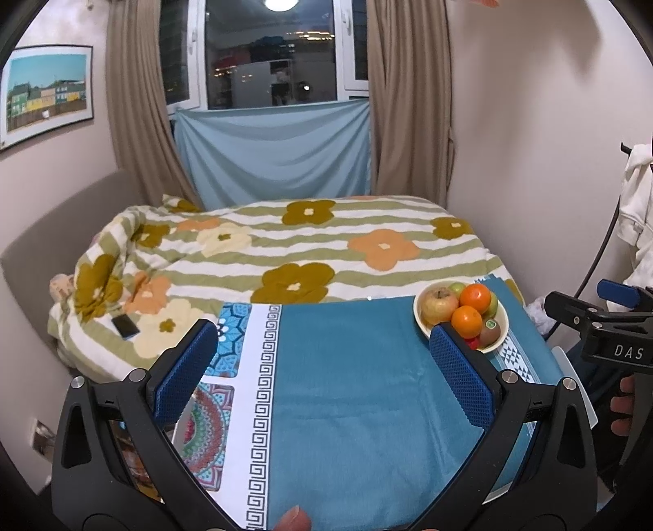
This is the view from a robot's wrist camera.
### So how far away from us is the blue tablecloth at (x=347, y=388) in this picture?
It's about 34.3 cm away.

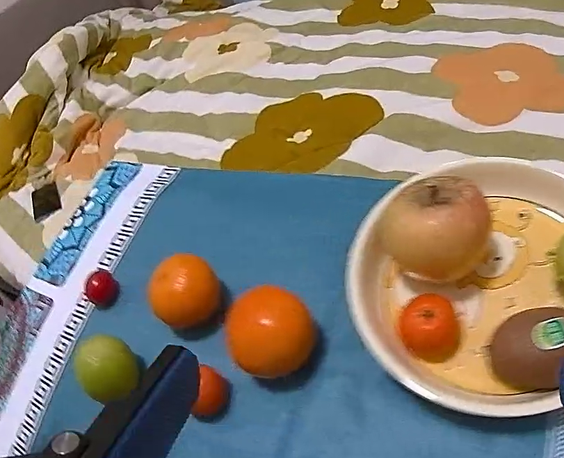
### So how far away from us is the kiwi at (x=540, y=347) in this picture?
It's about 19.3 cm away.

